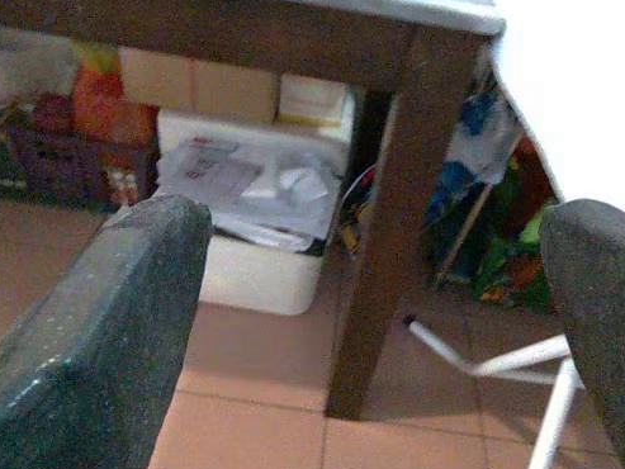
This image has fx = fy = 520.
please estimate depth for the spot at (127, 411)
approx. 6.9cm
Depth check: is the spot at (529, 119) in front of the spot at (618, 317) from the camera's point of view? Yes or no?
no
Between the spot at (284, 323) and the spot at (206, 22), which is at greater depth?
the spot at (284, 323)
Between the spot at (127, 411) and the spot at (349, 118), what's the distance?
approx. 106.4cm
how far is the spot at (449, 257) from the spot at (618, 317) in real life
approx. 101.3cm
